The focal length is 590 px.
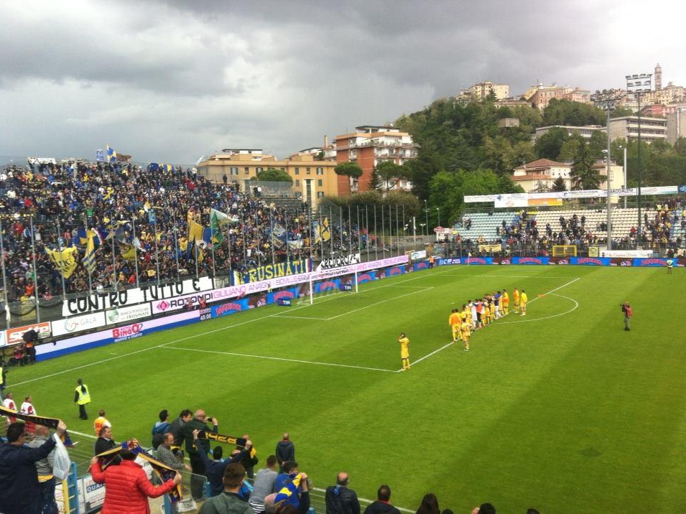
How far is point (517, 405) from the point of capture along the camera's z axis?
58.2 ft

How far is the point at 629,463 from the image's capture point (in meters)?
13.3

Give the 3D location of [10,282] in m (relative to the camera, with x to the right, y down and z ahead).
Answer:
(-18.67, 1.43, 33.02)

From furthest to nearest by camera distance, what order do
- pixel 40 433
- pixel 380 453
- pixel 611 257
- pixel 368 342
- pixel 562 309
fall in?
pixel 611 257, pixel 562 309, pixel 368 342, pixel 380 453, pixel 40 433

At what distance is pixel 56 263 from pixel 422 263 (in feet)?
126

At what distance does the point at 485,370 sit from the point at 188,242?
83.3 ft

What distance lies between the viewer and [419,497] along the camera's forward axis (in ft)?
40.4

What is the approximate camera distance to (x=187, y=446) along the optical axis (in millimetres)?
12060

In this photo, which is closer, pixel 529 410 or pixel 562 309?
pixel 529 410

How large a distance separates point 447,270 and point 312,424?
43.3m

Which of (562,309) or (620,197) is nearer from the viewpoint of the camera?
(562,309)

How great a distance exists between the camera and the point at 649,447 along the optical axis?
14.2 meters

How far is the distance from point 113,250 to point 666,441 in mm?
28486

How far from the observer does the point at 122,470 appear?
678 cm

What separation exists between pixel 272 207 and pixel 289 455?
40.7 m

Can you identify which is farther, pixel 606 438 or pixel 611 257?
pixel 611 257

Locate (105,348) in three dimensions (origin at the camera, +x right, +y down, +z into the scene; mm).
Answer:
(-12027, 4648, 29851)

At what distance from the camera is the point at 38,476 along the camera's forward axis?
7.70 meters

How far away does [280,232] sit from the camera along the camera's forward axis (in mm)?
48122

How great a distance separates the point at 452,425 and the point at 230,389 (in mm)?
8588

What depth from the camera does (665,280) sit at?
4395 centimetres

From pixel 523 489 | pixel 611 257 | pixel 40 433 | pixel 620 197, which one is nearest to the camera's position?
pixel 40 433

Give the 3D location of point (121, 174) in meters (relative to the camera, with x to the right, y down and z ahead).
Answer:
(-17.76, -6.58, 47.08)
